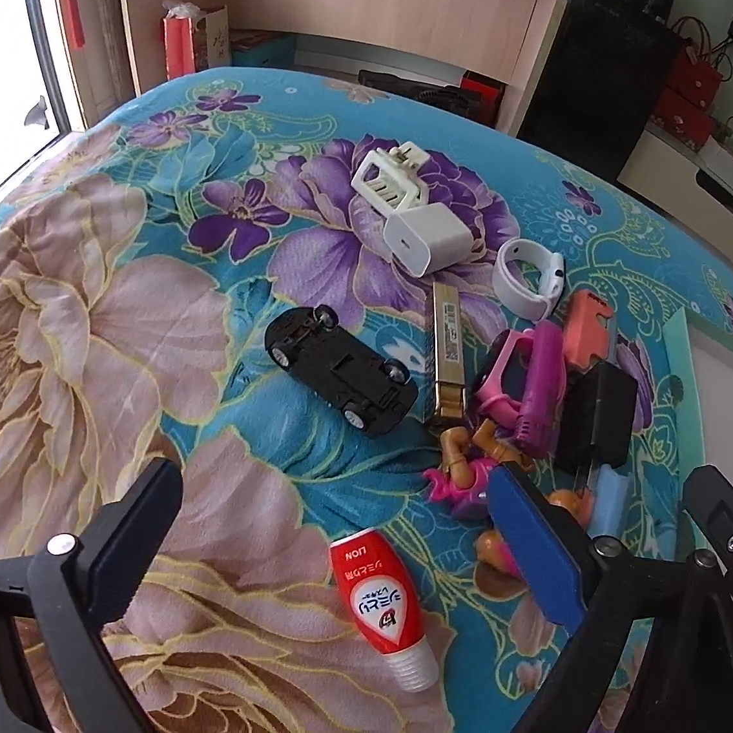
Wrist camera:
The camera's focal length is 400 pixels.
longest extent of the black toy car at (372, 390): 2.9 in
nearest pick (the red tube at (376, 586), the black toy car at (372, 390)): The red tube
direct distance the black toy car at (372, 390)–the red tube at (376, 586): 3.2 in
